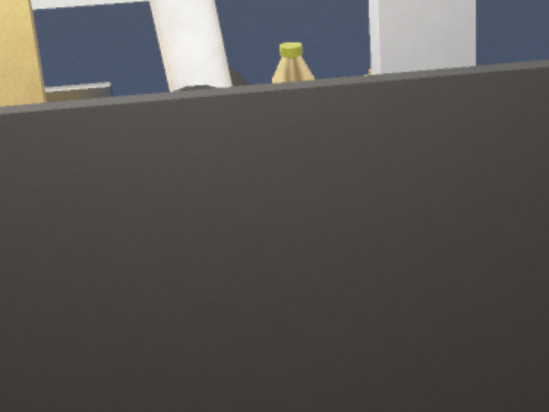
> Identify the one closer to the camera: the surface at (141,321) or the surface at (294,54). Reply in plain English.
The surface at (141,321) is closer.
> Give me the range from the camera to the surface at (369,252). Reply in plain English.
About 0.95 m.
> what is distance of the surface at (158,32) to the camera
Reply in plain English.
Estimated at 1.26 m.
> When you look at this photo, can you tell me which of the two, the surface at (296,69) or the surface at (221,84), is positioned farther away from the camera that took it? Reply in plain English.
The more distant is the surface at (296,69).
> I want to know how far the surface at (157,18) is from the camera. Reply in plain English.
I'd say 1.25 m.
